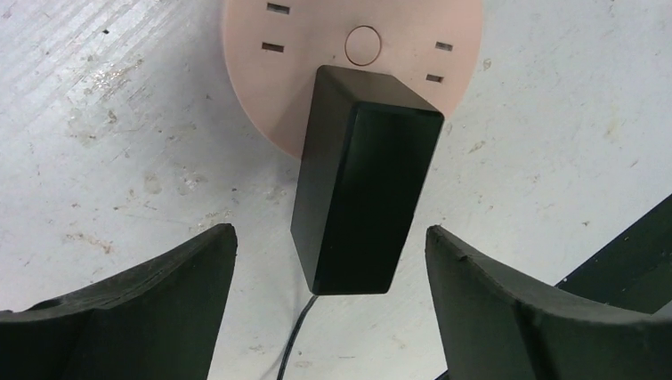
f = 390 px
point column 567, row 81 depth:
0.210 metres
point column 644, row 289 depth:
0.331 metres
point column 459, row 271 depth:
0.104 metres
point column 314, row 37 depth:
0.139 metres
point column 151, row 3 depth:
0.142 metres
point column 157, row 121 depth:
0.161 metres
